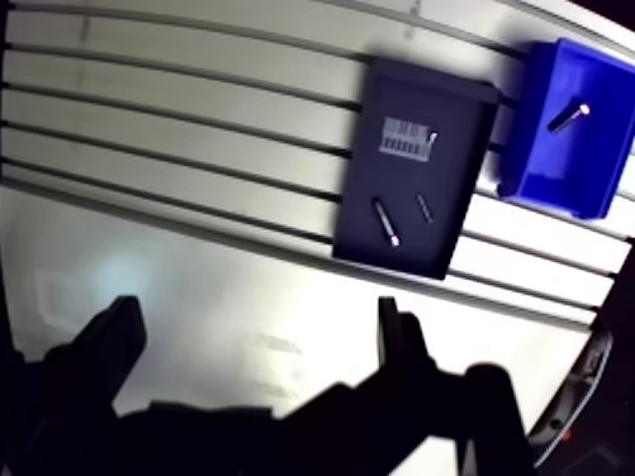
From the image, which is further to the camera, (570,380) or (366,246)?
(570,380)

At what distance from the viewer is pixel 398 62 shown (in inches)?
16.60

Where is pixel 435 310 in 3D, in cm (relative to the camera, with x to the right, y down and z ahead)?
(13.4, 8.3, 54.0)

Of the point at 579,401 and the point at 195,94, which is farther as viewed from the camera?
the point at 579,401

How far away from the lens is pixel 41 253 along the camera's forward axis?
0.57m

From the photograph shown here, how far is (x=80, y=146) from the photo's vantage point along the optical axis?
0.52 m

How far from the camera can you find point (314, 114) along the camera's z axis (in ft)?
1.57

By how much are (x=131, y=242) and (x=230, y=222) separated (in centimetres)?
12.6

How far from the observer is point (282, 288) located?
0.55 metres

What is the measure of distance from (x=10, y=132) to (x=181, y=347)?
0.36 m

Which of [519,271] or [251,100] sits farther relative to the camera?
[519,271]

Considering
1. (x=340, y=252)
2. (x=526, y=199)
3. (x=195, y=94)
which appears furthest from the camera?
(x=340, y=252)

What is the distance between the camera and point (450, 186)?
0.49 meters

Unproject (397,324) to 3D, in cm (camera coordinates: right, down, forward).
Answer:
(2.4, 2.6, 14.2)

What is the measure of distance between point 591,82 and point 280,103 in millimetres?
321

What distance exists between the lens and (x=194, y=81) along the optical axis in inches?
18.71

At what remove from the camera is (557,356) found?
55.2 cm

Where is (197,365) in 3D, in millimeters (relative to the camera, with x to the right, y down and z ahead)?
(-160, 167, 613)

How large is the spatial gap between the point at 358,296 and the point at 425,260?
3.37 inches

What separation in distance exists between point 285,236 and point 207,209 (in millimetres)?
94

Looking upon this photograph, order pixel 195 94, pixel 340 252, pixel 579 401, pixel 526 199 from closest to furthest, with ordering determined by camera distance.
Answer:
pixel 526 199
pixel 195 94
pixel 340 252
pixel 579 401

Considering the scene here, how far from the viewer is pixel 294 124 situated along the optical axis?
484 millimetres

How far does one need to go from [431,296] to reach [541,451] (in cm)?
32.6
